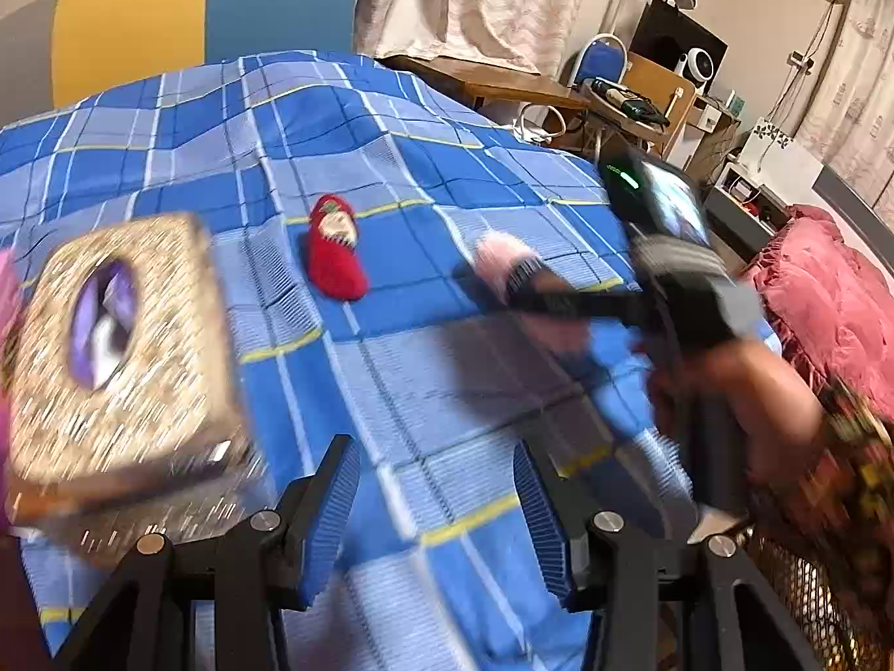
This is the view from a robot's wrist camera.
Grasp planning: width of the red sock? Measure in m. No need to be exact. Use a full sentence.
The estimated width of the red sock is 0.04 m.

